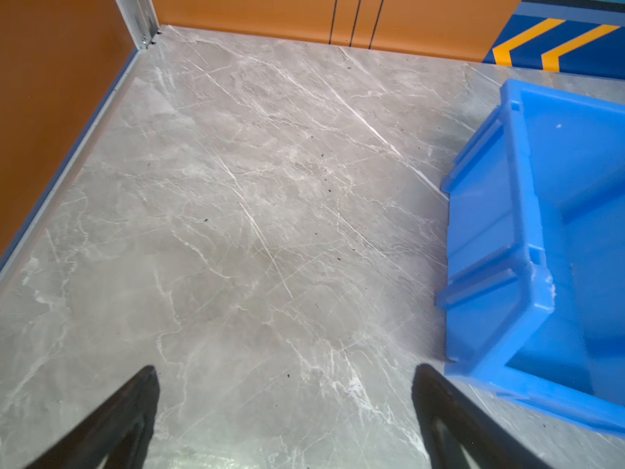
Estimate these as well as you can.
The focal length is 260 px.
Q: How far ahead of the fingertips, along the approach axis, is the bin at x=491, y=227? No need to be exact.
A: around 0.13 meters
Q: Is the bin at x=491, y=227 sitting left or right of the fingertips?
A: right
